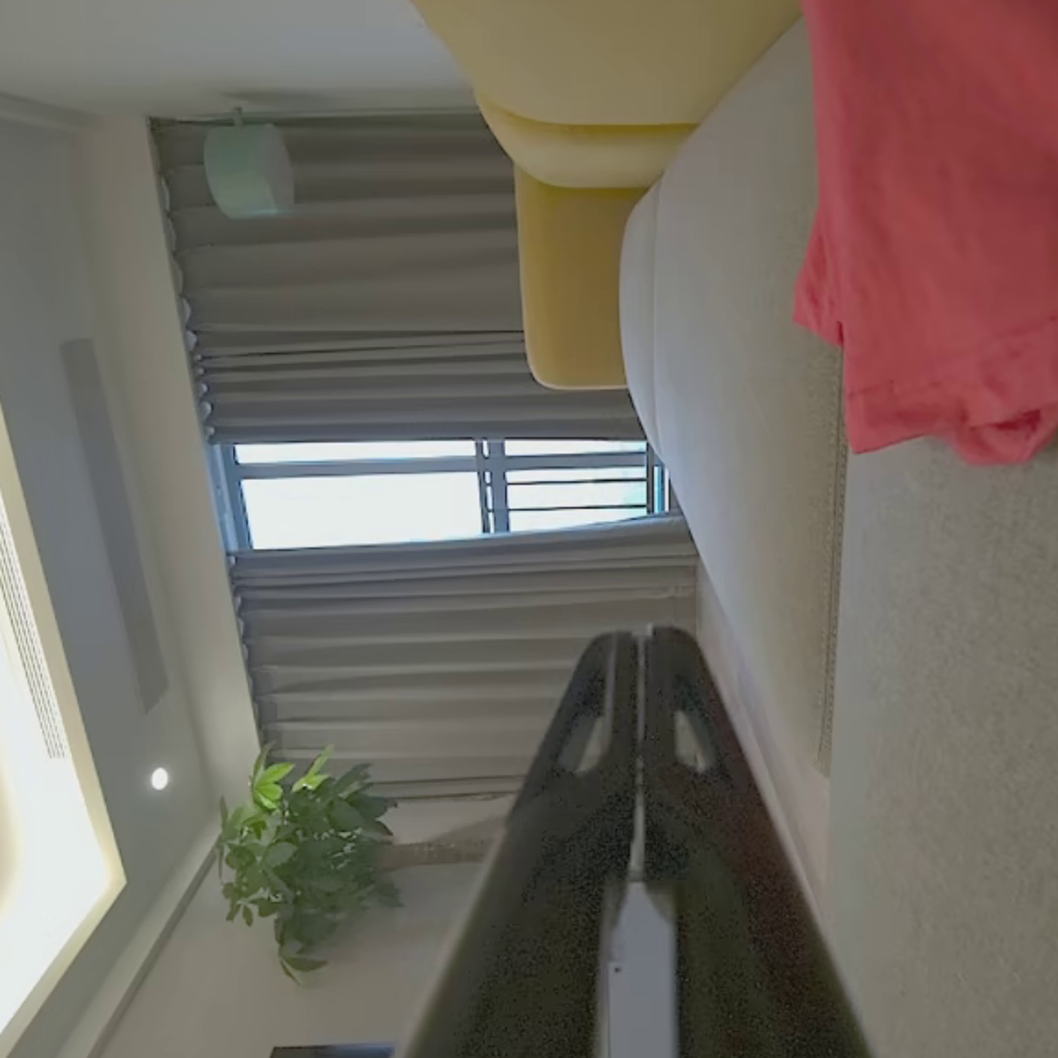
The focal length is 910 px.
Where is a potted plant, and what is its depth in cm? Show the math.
Pixel: (307, 836)
Edges: (222, 871), (383, 854)
Apparent size = √((383 − 222)² + (871 − 854)²) = 162 px
Actual size ≈ 60.1 cm
Depth = focal length × actual size / apparent size = 910 × 60.1 / 162 = 337.6 cm
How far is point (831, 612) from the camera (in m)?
0.614
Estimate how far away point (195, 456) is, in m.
3.661
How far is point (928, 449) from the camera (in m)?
0.288
